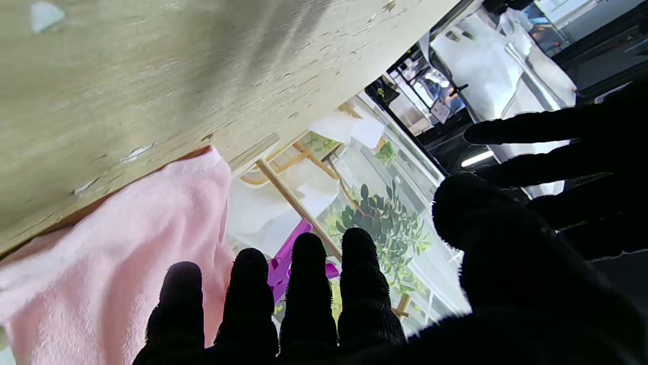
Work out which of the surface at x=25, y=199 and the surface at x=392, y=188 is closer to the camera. the surface at x=25, y=199
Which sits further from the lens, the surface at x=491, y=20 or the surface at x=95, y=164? the surface at x=491, y=20
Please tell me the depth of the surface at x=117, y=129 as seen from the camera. around 13.4 centimeters
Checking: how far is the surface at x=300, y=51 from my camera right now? around 22.3 centimeters
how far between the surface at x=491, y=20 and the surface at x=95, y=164 around 229.9 centimeters
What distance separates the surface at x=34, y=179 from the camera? around 12.1 centimeters
